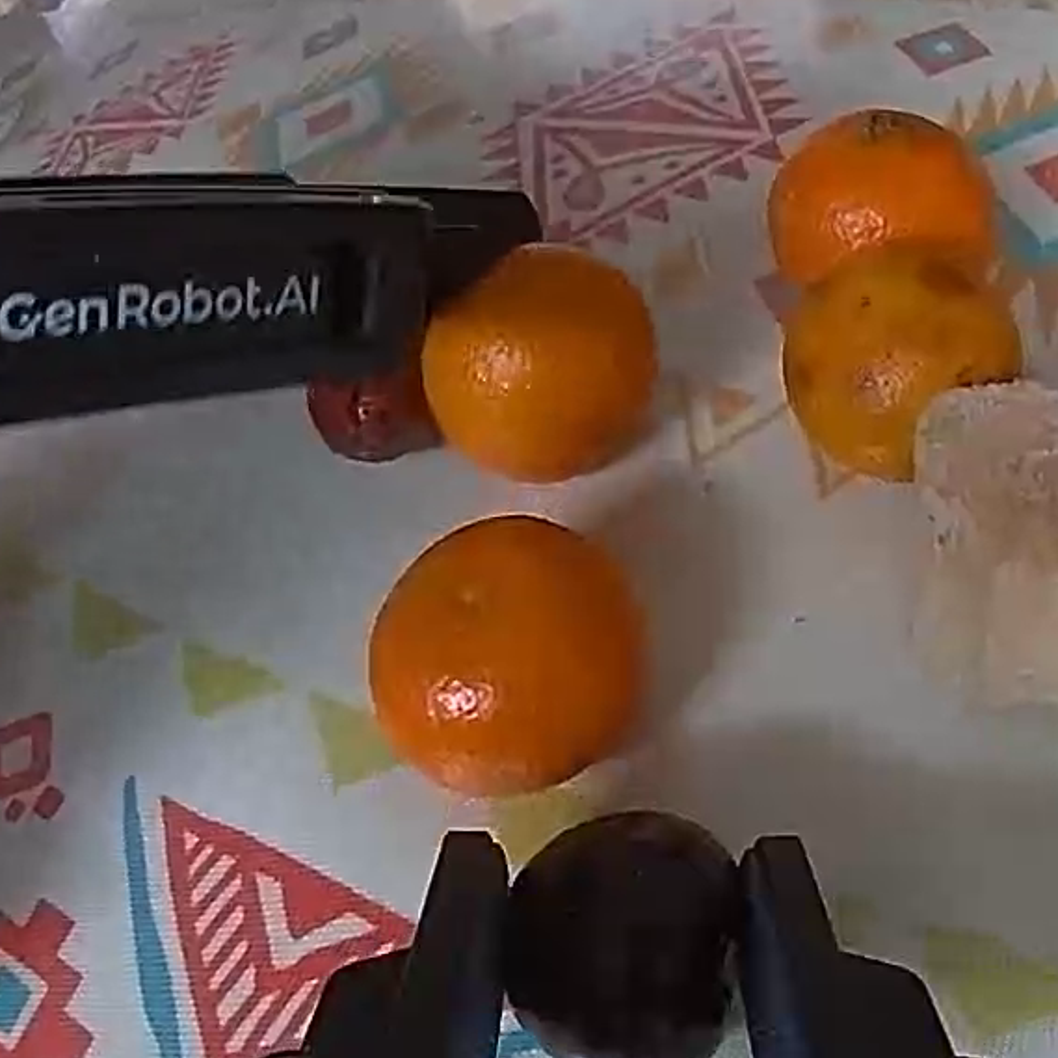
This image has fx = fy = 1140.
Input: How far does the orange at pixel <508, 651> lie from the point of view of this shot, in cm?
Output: Depth: 13.0 cm.
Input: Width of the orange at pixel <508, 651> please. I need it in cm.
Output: It measures about 3.3 cm.
